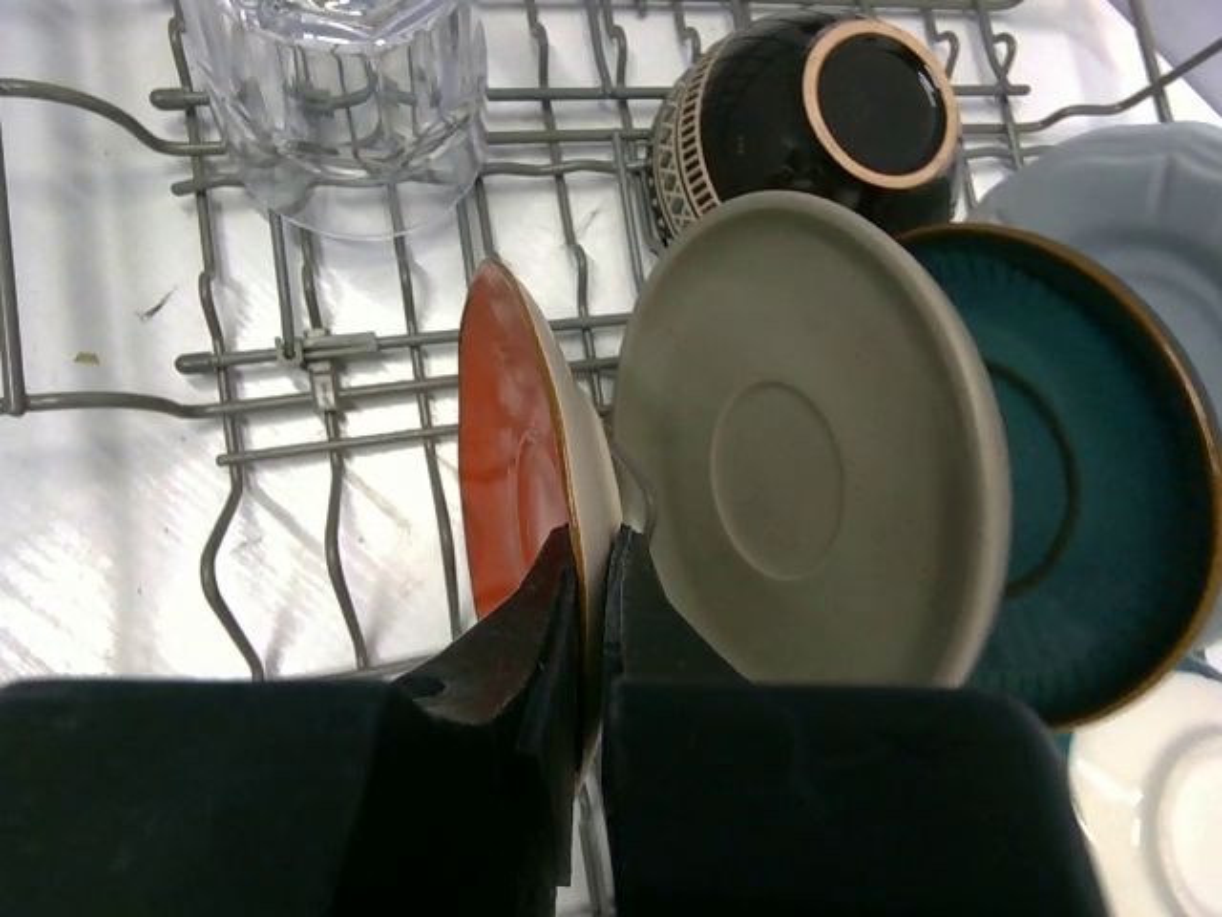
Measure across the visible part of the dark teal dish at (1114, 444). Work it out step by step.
Actual size ≈ 11.0 cm
Edges: (1044, 239), (1115, 708)
Size in pixels = sqrt((1115 - 1044)^2 + (708 - 239)^2) = 474 px
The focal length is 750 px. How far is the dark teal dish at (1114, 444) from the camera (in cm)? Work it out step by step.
Distance from the camera = focal length * actual size / size in pixels = 750 * 11.0 / 474 = 17.4 cm
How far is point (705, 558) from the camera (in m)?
0.226
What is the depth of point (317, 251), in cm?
24.2
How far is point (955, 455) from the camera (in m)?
0.139
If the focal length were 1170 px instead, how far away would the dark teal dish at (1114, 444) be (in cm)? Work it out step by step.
Distance from the camera = focal length * actual size / size in pixels = 1170 * 11.0 / 474 = 27.2 cm
